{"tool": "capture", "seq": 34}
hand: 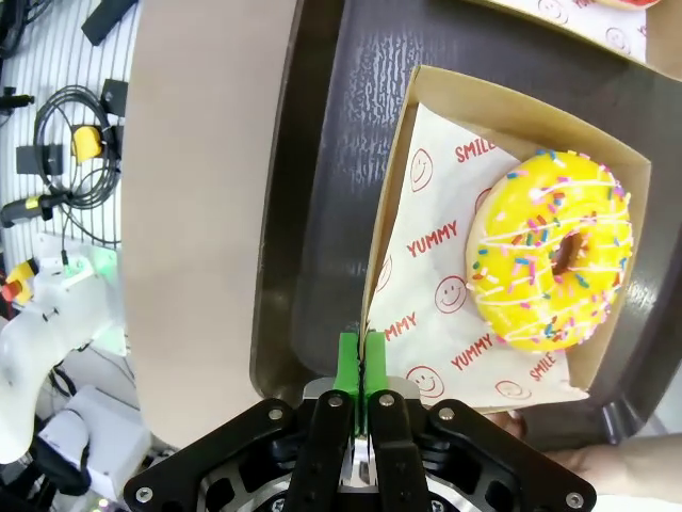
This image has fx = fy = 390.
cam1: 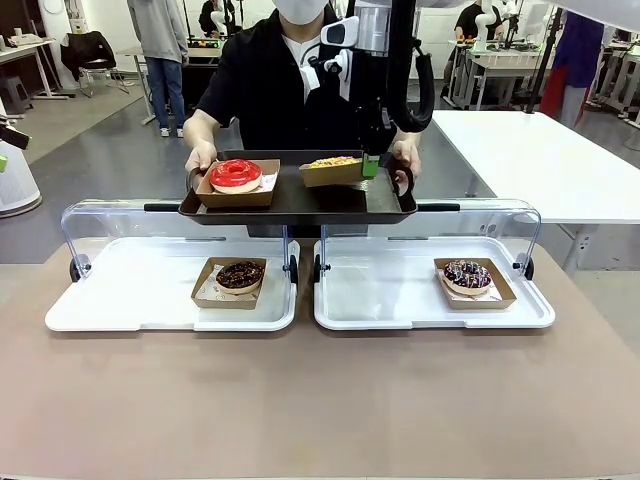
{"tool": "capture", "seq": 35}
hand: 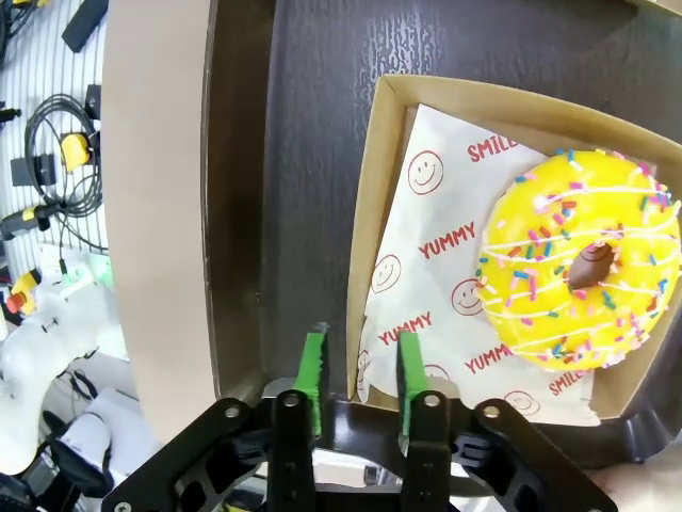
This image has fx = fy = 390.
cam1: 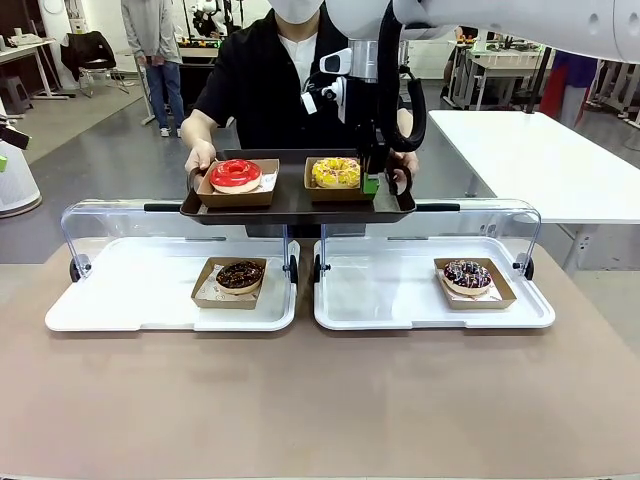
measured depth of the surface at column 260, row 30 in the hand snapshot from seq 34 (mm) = 369
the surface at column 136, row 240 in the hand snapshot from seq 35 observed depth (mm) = 446
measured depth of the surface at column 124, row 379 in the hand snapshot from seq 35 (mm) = 1917
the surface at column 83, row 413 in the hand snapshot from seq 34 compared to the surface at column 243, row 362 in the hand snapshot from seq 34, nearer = surface at column 243, row 362 in the hand snapshot from seq 34
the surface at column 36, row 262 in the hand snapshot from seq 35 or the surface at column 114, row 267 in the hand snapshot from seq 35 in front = surface at column 114, row 267 in the hand snapshot from seq 35
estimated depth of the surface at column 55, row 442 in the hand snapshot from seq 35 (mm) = 1465
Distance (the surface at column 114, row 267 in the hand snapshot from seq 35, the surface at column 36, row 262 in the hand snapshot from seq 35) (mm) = 427
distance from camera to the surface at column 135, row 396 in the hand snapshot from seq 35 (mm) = 1942
